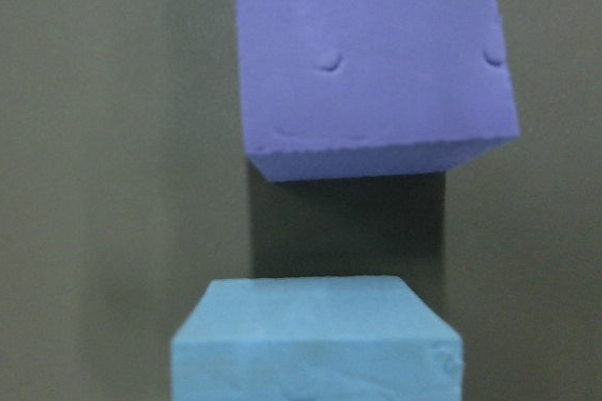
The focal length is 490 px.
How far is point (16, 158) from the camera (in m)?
0.18
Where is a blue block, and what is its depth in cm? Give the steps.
Location: (320, 344)
Edge pixels: (173, 344), (461, 344)
Apparent size = 461 − 173 = 288 px
Actual size ≈ 5.8 cm
Distance from the camera = focal length × actual size ÷ apparent size = 490 × 5.8 ÷ 288 = 9.9 cm
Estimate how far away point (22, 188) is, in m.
0.18
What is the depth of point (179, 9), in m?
0.18
